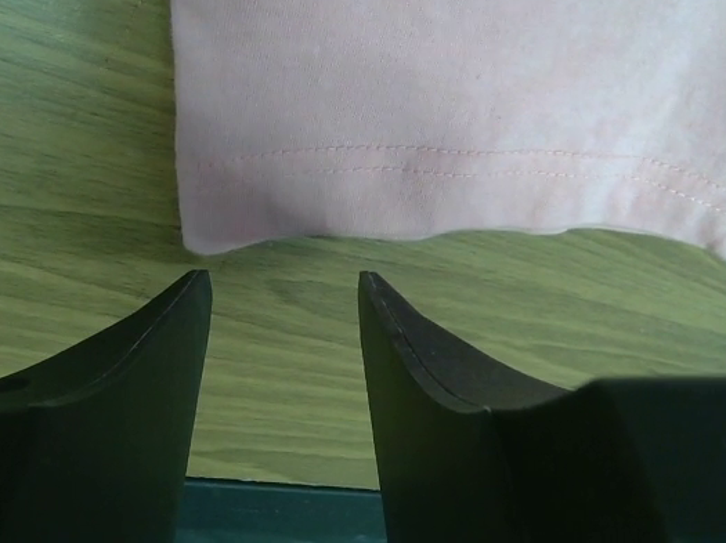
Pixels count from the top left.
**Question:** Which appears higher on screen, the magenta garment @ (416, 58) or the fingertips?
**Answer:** the magenta garment @ (416, 58)

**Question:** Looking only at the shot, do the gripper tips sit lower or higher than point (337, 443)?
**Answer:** higher

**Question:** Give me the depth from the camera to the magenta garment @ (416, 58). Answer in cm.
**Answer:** 13.0 centimeters

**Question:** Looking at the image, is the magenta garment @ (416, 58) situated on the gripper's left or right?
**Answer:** right

